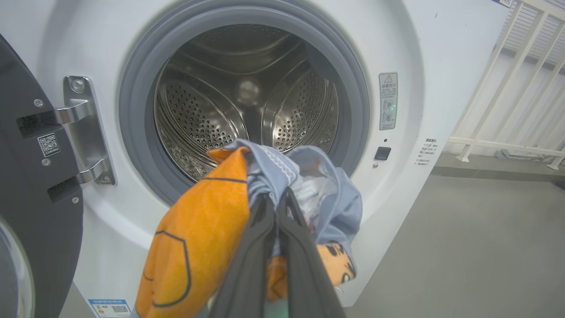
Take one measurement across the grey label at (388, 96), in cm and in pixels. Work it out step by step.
True size ≈ 8.2 cm
Opposite edges: (388, 73), (388, 129)
Apparent size = 129 − 73 = 56 px
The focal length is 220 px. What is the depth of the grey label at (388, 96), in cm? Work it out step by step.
Distance from the camera = focal length × true size ÷ apparent size = 220 × 8.2 ÷ 56 = 32.2 cm
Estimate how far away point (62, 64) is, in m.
0.209
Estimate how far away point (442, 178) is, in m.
1.275
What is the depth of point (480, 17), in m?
0.249
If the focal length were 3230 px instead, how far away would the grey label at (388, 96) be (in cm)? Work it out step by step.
Distance from the camera = focal length × true size ÷ apparent size = 3230 × 8.2 ÷ 56 = 473.0 cm
